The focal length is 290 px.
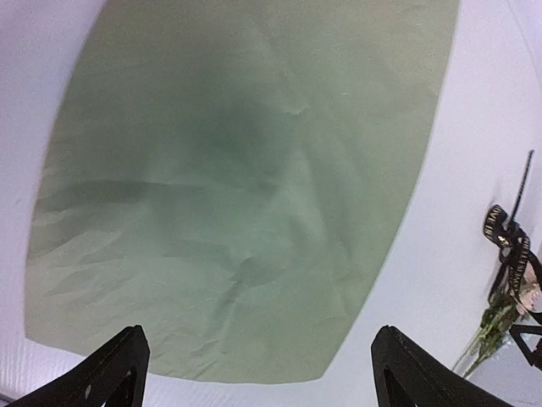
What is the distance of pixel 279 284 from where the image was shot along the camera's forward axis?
0.665 ft

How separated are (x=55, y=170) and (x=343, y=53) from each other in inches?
7.81

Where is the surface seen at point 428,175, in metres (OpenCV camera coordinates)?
(0.156, -0.022, 0.242)

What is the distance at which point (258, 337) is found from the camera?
0.209 m

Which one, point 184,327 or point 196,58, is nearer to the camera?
point 196,58

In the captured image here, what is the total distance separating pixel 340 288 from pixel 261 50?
0.625 ft

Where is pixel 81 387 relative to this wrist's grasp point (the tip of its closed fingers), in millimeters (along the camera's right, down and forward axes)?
(-47, -3, -41)

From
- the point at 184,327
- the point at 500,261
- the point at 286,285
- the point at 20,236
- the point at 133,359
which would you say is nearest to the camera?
the point at 133,359

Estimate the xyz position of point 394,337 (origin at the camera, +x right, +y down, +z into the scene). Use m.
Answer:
(0.043, 0.046, 0.082)

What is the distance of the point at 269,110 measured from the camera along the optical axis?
17.1 cm

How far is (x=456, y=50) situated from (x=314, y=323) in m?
0.305

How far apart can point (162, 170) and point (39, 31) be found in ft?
0.372

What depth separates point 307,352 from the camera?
23.4 centimetres

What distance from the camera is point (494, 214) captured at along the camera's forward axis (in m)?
0.306

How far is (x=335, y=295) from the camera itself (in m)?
0.228

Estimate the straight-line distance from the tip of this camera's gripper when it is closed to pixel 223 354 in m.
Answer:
0.132

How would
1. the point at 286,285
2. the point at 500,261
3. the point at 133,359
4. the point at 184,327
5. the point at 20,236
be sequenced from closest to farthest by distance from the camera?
the point at 133,359, the point at 20,236, the point at 184,327, the point at 286,285, the point at 500,261

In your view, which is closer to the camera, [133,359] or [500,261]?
[133,359]

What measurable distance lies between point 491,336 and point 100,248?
0.722 metres

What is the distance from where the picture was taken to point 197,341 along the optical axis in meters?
0.189

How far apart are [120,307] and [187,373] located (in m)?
0.081

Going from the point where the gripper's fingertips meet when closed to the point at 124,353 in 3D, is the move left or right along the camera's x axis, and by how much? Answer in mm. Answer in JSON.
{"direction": "left", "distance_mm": 45}

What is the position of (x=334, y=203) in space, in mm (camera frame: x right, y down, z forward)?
(52, 3, 205)

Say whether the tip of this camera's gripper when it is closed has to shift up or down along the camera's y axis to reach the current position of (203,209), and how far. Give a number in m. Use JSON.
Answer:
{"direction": "up", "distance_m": 0.045}

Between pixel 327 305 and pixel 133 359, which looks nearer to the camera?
pixel 133 359

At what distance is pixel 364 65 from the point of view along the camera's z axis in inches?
7.44

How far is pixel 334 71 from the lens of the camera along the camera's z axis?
181mm
